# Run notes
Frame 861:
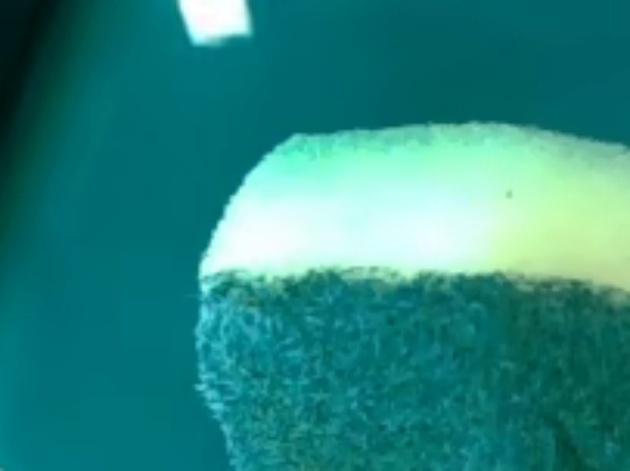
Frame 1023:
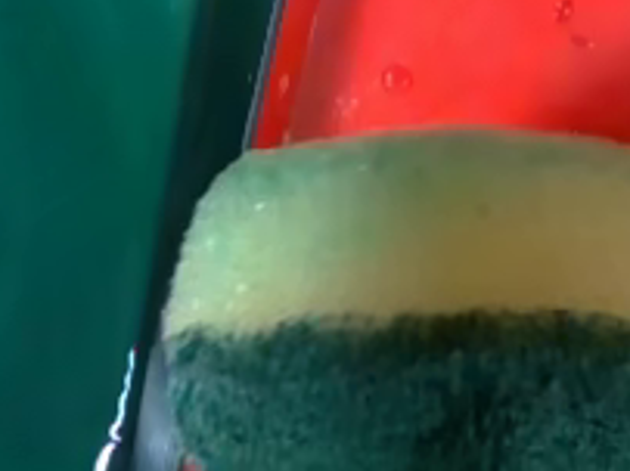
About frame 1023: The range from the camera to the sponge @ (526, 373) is 76 mm.
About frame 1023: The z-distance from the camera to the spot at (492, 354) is 77 mm.
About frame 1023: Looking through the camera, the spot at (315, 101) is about 177 mm away.
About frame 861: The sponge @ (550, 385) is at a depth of 75 mm.
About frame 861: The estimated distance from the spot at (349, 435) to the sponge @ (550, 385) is 17 mm.
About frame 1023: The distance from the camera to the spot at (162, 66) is 171 mm.
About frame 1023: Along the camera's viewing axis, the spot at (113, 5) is 167 mm out.
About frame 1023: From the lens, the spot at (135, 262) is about 183 mm away.
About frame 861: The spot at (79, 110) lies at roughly 230 mm from the camera.
